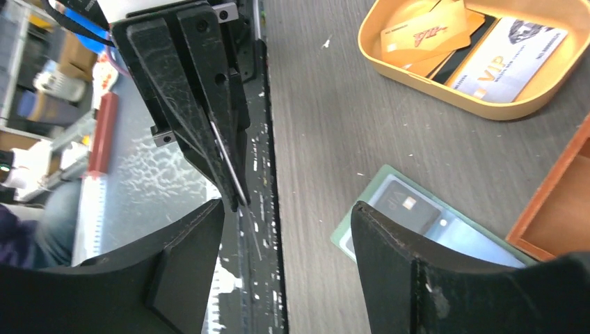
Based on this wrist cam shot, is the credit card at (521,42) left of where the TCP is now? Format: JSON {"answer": false}
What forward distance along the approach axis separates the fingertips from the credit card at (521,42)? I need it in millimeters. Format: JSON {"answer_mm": 179}
